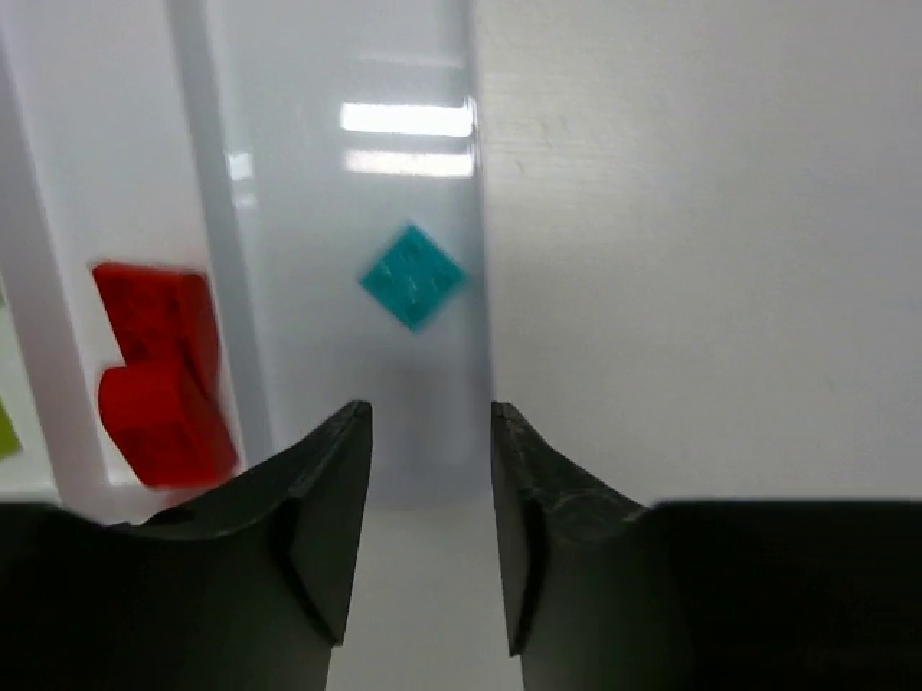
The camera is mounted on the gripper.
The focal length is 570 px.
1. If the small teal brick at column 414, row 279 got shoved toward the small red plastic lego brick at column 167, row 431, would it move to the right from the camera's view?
No.
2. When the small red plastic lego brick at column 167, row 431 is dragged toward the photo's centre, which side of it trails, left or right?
Left.
